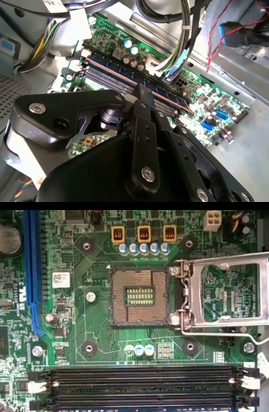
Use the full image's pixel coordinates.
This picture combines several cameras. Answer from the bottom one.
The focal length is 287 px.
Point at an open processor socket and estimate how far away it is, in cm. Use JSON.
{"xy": [139, 297], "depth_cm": 21.0}
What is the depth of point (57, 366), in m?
0.213
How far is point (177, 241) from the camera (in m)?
0.208
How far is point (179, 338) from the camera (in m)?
0.212
